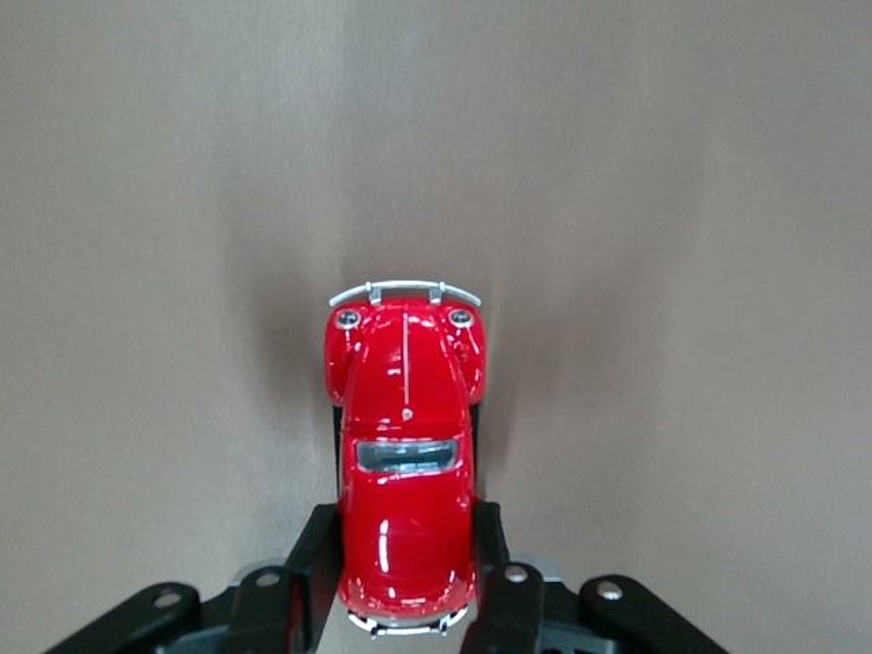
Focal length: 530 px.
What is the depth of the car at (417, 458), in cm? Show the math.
Real size ~ 3.6 cm
Edges: (337, 458), (474, 458)
Size in pixels = 474 - 337 = 137 px
Depth = focal length * real size / size in pixels = 530 * 3.6 / 137 = 13.9 cm
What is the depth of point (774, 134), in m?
0.163
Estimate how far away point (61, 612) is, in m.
0.176
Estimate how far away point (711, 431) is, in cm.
18.3
